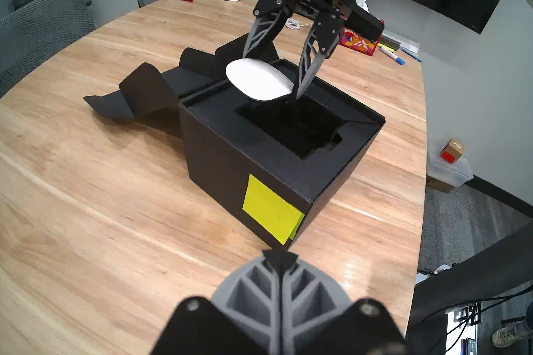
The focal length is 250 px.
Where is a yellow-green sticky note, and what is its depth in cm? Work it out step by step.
Pixel: (271, 213)
Edges: (245, 196), (295, 234)
Span in the image = sqrt((295 - 245)**2 + (234 - 196)**2) = 63 px
Real span ~ 8.4 cm
Distance = focal length * real span / span in the image = 250 * 8.4 / 63 = 33.3 cm
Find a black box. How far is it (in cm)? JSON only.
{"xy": [232, 164], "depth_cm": 31.2}
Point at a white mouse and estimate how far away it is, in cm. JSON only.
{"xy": [257, 84], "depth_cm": 22.4}
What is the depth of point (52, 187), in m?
0.356
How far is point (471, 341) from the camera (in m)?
0.726
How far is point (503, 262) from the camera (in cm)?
48.3
